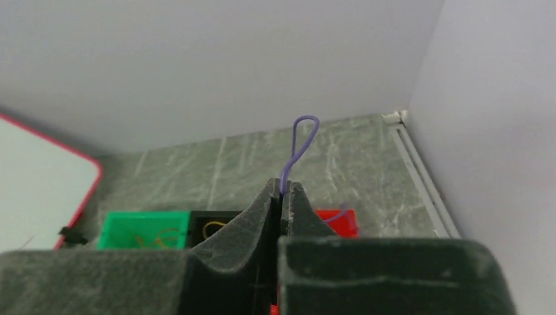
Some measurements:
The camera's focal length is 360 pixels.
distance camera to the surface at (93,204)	645 mm
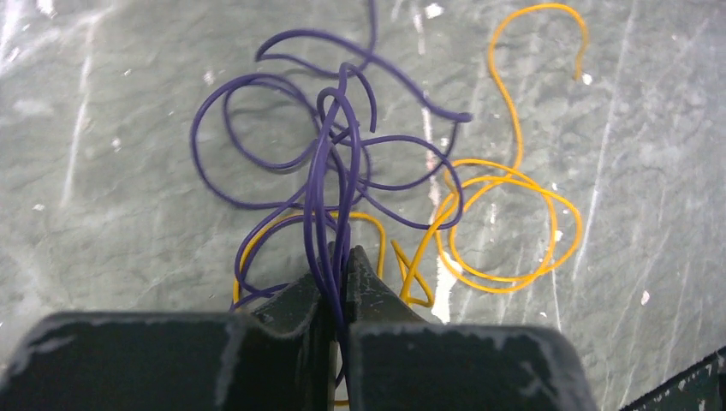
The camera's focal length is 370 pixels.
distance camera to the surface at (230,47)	135 mm
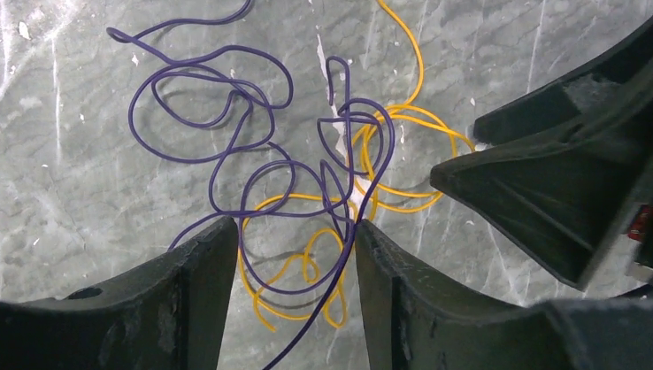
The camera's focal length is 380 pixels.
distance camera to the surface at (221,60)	191 mm
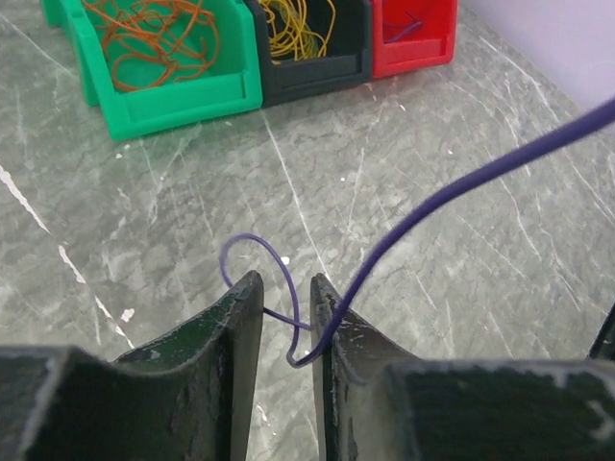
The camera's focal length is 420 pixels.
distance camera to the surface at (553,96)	541 mm
